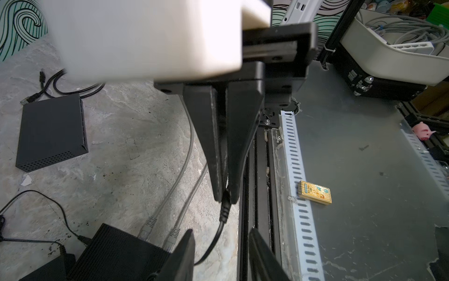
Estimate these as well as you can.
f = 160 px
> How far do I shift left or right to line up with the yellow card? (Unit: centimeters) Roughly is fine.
19 to the right
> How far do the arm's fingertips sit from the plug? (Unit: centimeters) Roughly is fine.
2
